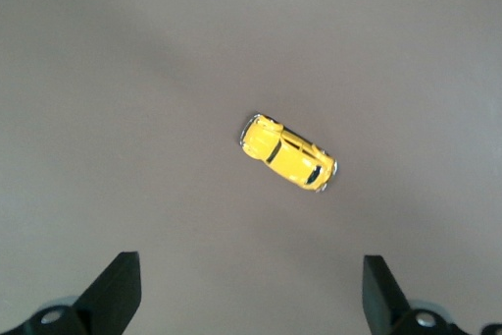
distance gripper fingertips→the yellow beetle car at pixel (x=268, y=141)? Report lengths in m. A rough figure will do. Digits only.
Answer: 0.25
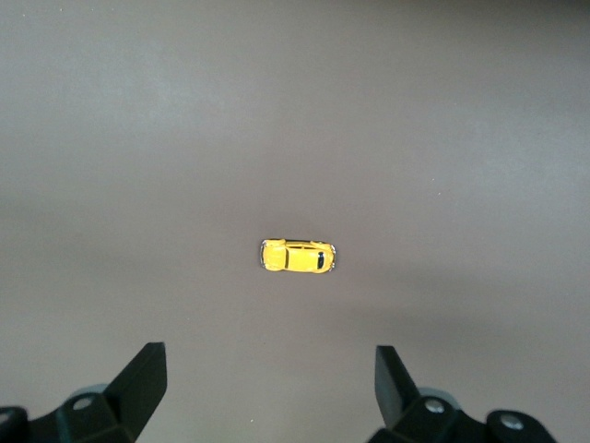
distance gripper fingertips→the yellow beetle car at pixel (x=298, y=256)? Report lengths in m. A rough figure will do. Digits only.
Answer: 0.36
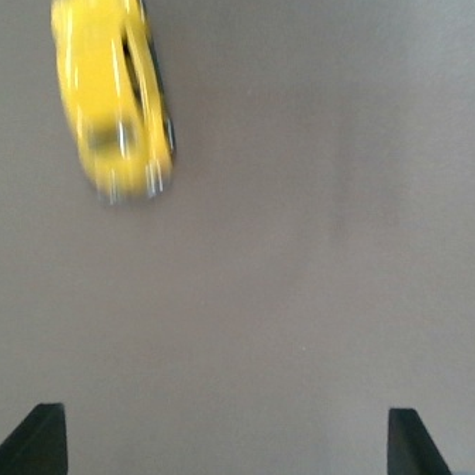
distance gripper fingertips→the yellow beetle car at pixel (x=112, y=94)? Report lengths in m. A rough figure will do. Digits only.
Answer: 0.15
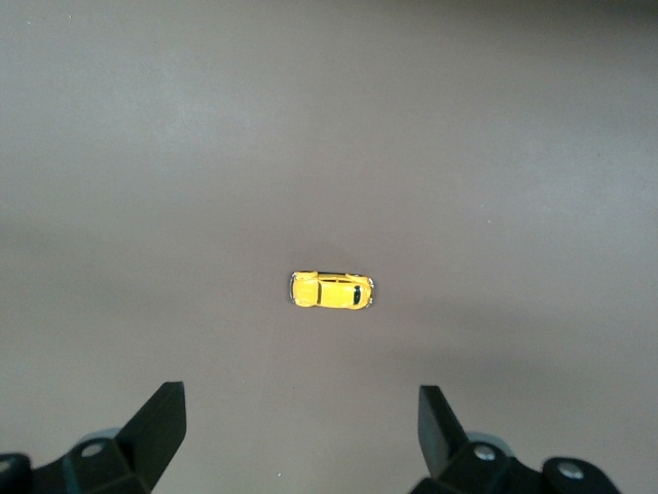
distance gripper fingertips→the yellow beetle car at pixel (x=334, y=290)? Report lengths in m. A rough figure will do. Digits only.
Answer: 0.36
